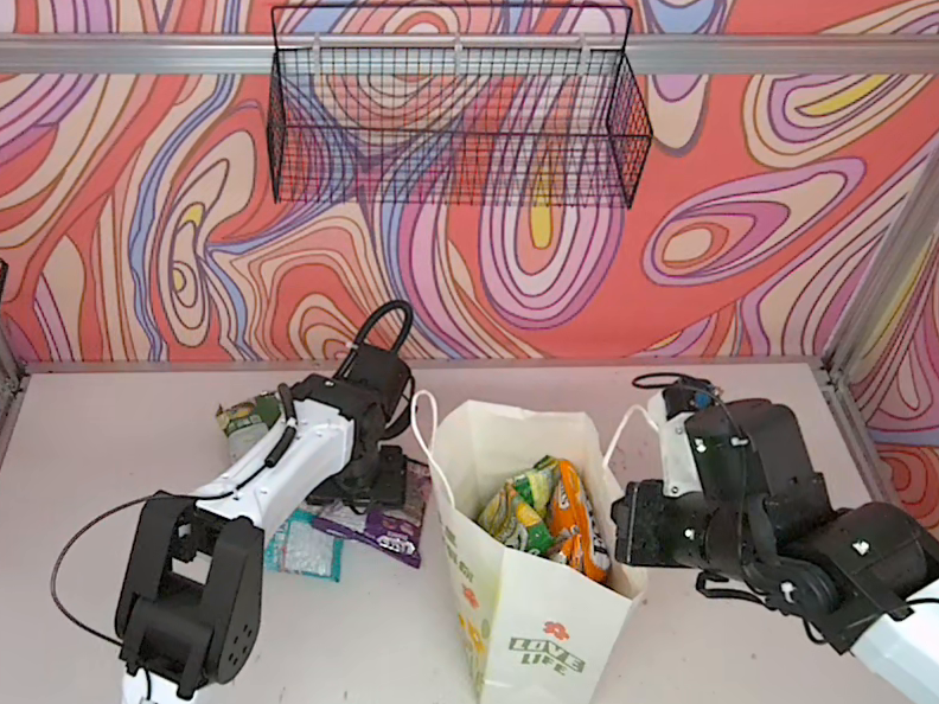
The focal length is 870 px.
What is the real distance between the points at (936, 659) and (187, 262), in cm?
95.8
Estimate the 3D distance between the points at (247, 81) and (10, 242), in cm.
38.5
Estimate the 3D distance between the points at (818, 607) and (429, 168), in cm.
72.6
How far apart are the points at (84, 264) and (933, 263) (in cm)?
108.2
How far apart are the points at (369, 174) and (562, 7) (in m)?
0.28
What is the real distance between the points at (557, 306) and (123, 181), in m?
0.59
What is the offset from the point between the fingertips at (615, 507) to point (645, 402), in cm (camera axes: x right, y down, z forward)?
0.9, -9.0, -5.9
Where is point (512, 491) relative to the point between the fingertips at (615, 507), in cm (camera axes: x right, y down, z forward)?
-7.7, -1.0, 10.1
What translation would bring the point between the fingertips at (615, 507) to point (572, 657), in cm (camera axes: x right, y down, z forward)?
-3.1, 14.1, 3.8
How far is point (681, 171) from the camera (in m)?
1.05
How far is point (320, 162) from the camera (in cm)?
105.2
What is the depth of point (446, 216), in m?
1.11
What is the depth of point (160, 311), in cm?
120.0
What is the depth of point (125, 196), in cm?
107.9
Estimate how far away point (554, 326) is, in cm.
123.7
